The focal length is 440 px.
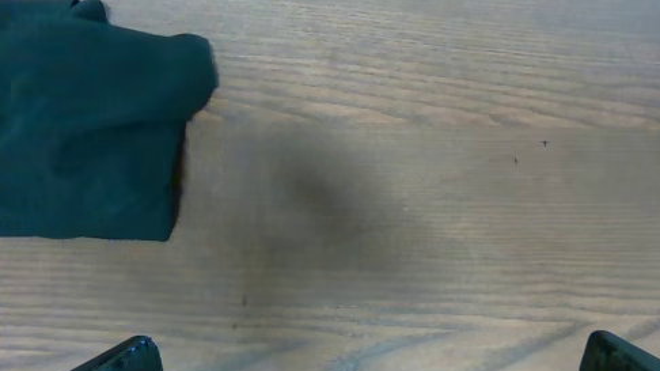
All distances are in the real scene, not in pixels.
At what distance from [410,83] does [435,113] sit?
0.125ft

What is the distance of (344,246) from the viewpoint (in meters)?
0.335

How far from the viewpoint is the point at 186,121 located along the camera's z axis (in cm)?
36.6

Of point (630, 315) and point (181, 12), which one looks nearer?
point (630, 315)

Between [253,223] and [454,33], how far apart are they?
28.0 centimetres

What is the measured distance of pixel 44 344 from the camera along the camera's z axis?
29.1 cm

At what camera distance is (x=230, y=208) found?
1.123 ft

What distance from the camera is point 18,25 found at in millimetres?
346

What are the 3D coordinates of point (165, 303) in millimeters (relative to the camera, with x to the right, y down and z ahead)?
(-113, 81, 308)

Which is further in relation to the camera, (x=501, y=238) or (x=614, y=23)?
(x=614, y=23)

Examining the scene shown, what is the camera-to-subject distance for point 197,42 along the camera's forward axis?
37.7 cm

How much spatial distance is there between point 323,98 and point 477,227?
0.565ft

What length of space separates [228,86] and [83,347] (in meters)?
0.227

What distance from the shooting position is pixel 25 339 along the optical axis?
0.292 meters

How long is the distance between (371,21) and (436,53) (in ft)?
0.238

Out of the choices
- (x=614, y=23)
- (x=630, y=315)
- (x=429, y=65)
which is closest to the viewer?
(x=630, y=315)

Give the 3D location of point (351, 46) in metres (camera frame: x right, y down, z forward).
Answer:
(0.021, -0.131, 0.423)

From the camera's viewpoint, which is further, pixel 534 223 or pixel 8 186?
pixel 534 223

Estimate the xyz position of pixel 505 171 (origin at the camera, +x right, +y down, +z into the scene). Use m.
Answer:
(0.154, -0.012, 0.377)

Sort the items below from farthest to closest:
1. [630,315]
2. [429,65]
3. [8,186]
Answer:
[429,65]
[630,315]
[8,186]

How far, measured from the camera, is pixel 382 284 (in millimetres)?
324

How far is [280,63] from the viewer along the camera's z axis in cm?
40.7

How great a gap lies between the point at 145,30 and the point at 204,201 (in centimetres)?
17.9
